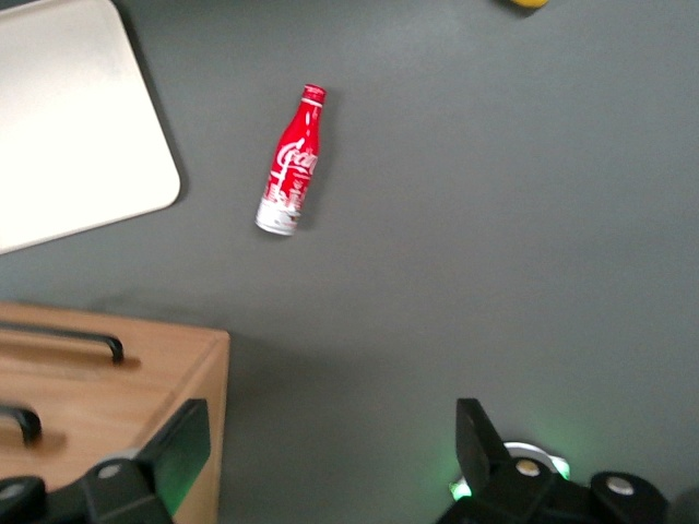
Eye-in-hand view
distance gripper fingertips→the bottle seen at 293,163? Answer in inches. A rough figure will do. Write numbers in words.

Sixteen inches.

